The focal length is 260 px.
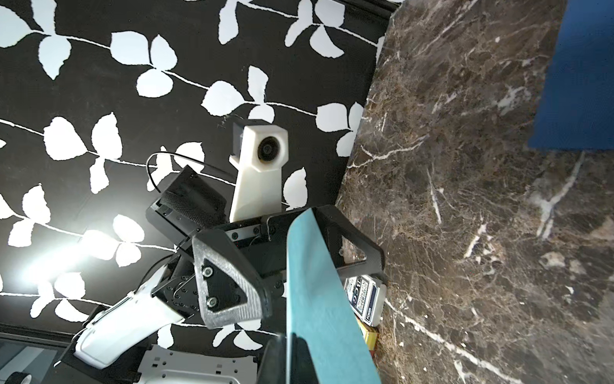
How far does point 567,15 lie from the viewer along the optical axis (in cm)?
23.7

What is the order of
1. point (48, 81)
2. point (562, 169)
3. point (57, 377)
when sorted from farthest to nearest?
point (48, 81), point (57, 377), point (562, 169)

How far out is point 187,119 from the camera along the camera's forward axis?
2.113ft

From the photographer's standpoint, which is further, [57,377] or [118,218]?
[118,218]

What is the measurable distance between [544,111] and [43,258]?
1.012 metres

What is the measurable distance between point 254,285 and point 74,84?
73.6cm

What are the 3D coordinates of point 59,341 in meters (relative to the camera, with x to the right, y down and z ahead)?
(-0.700, 0.392, 0.655)

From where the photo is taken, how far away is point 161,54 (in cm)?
60.6

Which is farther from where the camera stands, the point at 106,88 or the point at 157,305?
the point at 106,88

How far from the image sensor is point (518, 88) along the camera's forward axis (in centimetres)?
29.2

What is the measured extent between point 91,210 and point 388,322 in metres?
0.742

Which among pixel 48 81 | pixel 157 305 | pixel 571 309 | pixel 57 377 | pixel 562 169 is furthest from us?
pixel 48 81

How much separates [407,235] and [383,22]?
1.820 feet

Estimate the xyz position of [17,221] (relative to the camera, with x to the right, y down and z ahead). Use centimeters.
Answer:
(-75.1, 7.1, 59.9)

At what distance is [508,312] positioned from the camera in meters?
0.245

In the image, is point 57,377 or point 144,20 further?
point 144,20

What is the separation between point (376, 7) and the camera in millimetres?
663

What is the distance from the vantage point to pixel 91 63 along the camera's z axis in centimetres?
57.7

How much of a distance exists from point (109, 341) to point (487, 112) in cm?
53.0

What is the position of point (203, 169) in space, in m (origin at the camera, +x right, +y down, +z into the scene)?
(-0.279, -0.056, 0.672)

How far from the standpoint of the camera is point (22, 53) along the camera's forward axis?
0.545 m

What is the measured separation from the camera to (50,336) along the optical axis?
0.654 m

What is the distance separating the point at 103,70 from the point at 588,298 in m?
0.859
